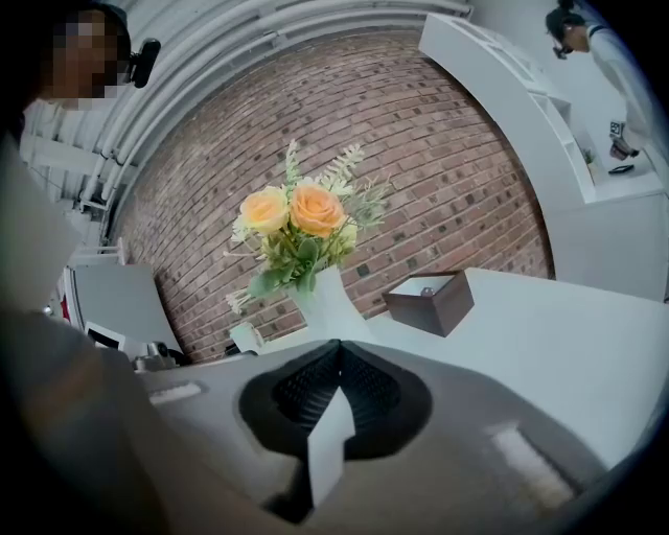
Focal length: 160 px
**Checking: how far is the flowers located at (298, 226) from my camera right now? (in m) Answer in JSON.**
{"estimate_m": 0.115}

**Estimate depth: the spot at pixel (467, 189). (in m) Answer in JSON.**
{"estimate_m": 0.517}

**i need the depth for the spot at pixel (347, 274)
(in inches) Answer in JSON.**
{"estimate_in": 23.5}

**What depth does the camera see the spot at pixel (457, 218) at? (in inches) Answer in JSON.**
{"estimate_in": 21.0}

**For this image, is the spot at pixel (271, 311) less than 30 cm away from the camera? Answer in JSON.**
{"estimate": false}

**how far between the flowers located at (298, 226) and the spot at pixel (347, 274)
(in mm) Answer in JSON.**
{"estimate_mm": 491}

